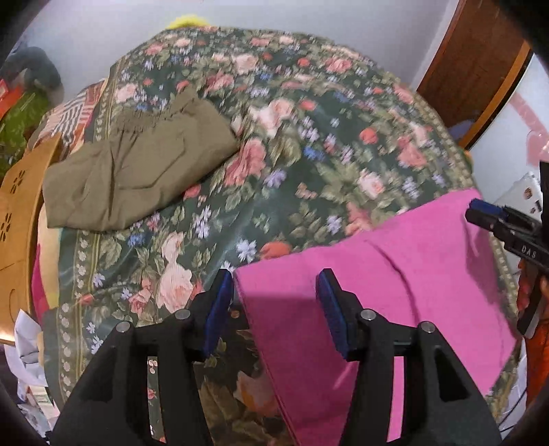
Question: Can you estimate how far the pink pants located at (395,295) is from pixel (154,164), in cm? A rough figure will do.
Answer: 30

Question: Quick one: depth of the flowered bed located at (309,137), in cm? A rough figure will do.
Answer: 21

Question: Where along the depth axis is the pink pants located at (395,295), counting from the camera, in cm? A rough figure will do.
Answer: 12

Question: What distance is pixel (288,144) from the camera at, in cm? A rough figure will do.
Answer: 18

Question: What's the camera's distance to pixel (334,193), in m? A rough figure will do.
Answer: 0.19

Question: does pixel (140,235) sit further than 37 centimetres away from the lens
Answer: No

